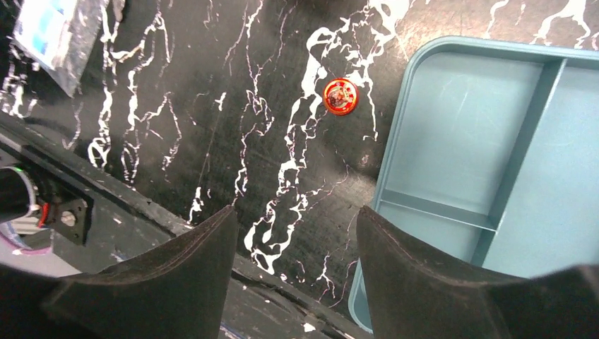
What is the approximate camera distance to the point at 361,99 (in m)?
0.22

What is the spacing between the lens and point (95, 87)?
1.018ft

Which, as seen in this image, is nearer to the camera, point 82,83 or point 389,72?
point 389,72

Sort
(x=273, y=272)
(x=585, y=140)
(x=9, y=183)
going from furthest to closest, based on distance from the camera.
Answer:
(x=9, y=183)
(x=273, y=272)
(x=585, y=140)

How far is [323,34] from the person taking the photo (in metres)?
0.22

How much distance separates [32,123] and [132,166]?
154mm

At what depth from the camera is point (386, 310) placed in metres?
0.10

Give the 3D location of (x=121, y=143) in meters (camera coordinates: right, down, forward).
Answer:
(-0.186, -0.031, 0.317)

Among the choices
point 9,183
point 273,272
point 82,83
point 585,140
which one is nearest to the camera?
point 585,140

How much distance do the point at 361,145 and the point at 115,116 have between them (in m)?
0.25

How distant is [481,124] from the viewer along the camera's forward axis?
20.1 cm

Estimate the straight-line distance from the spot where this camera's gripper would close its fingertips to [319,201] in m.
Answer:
0.11

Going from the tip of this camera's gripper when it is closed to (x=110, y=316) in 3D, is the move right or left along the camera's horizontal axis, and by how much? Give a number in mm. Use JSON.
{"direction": "left", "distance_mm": 31}

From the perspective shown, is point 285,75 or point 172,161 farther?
point 172,161

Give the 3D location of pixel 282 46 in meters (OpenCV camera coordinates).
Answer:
(-0.014, -0.097, 0.234)

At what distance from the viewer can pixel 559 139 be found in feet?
0.62

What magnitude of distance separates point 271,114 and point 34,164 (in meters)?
0.33

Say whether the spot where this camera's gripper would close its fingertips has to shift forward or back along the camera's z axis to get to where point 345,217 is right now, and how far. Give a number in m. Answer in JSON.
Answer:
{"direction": "forward", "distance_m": 0.102}

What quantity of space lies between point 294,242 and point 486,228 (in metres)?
0.15

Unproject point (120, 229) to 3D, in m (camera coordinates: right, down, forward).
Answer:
(-0.210, 0.067, 0.355)

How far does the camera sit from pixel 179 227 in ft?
1.07

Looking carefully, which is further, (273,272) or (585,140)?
(273,272)

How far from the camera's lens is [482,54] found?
18.6 cm

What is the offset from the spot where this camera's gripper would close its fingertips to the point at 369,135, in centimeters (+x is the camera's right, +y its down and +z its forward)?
(5.4, -4.6, 8.0)

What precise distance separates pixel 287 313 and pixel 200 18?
0.918 feet

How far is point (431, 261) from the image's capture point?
0.263ft

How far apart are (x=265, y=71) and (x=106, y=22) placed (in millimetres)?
172
